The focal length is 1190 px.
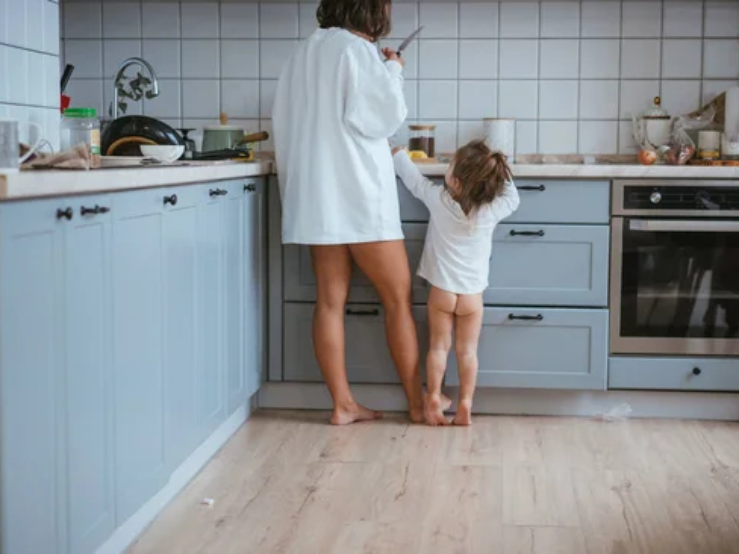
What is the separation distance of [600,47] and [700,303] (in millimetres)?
1090

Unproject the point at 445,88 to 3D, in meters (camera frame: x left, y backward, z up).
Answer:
(-0.29, -4.56, 0.72)

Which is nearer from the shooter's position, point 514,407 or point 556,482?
point 556,482

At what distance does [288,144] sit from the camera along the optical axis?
3862 mm

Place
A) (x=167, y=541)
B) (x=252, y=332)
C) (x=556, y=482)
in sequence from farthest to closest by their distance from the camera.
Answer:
(x=252, y=332), (x=556, y=482), (x=167, y=541)

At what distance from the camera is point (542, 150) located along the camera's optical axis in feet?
14.9

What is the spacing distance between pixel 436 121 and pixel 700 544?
2.24m

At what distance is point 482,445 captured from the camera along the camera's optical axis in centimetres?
375

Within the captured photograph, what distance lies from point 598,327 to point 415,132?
1.03m

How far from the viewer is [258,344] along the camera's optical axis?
4.07 m

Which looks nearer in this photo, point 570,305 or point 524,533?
point 524,533

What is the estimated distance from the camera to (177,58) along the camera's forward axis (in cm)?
465

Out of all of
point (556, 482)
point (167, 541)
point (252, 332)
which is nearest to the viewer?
point (167, 541)

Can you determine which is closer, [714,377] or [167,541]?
[167,541]

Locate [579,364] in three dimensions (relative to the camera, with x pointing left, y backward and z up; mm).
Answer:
(-726, -4095, -301)

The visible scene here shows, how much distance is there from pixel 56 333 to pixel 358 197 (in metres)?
1.77

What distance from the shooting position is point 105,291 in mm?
2400

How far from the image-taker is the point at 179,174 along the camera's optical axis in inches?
115

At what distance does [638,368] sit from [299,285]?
3.98 feet

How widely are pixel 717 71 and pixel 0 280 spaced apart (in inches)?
129

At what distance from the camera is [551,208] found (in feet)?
13.3

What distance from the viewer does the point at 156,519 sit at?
9.78ft

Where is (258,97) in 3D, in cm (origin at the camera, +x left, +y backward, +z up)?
(43, -463, 70)
